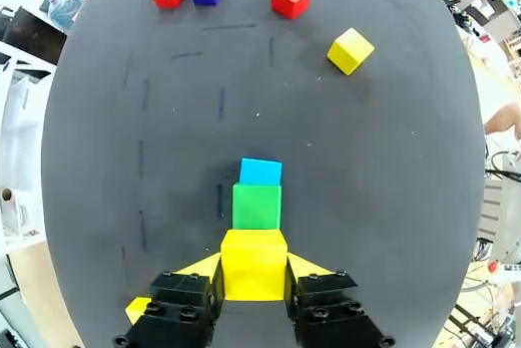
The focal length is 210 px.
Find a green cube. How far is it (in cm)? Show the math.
Position in the image: (255, 202)
Edges: (232, 206), (281, 206)
Size in pixels = 281 - 232 = 49 px
Real size ≈ 2.9 cm
Distance = focal length · real size / size in pixels = 210 · 2.9 / 49 = 12.4 cm
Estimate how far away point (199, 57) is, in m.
0.185
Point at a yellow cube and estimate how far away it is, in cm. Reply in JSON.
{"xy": [351, 48], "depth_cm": 14.7}
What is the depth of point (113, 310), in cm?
20.2
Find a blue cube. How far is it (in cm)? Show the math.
Position in the image: (257, 171)
Edges: (240, 170), (281, 174)
Size in pixels = √((281 - 240)² + (174 - 170)²) = 41 px
Real size ≈ 3.1 cm
Distance = focal length · real size / size in pixels = 210 · 3.1 / 41 = 15.9 cm
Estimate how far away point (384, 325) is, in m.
0.183
